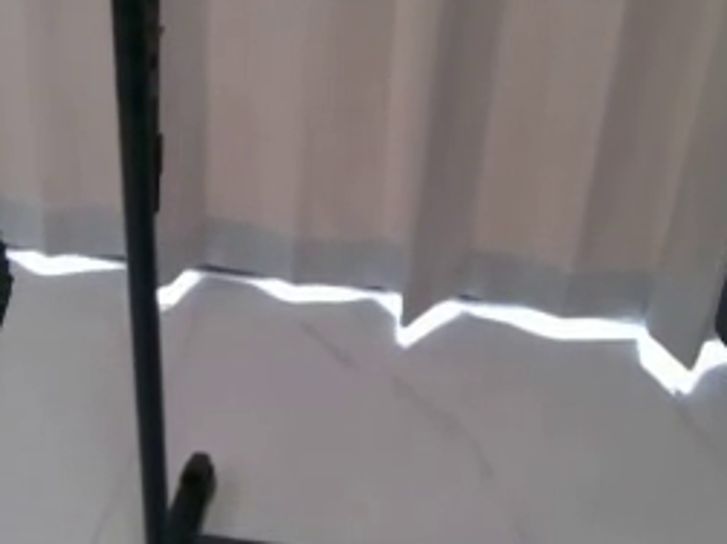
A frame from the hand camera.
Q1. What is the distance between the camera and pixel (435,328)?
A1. 4.5 feet.

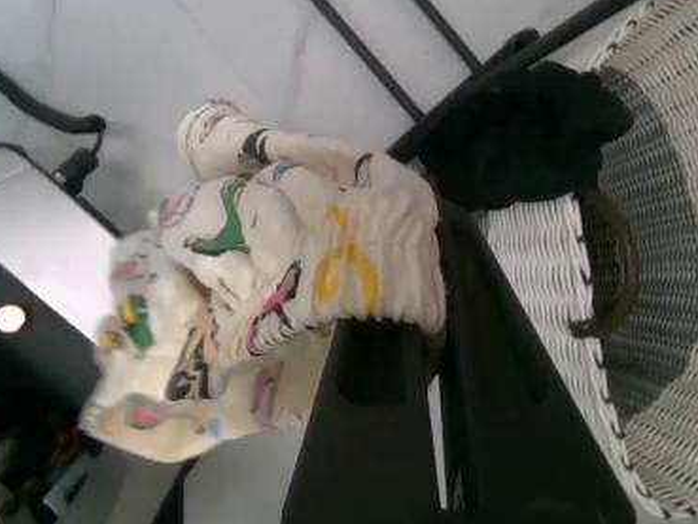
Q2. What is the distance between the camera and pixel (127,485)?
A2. 2.1 feet.

